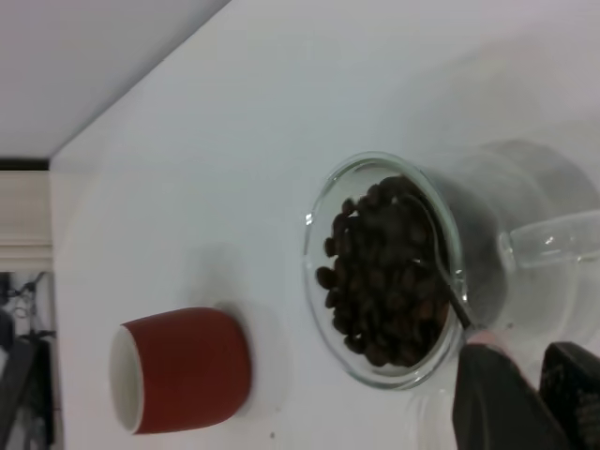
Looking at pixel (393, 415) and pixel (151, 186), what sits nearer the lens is pixel (393, 415).
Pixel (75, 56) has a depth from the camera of 0.58 meters.
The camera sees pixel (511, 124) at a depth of 0.25 meters.
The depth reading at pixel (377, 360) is 0.21 meters.
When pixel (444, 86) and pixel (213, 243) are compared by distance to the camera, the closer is pixel (444, 86).
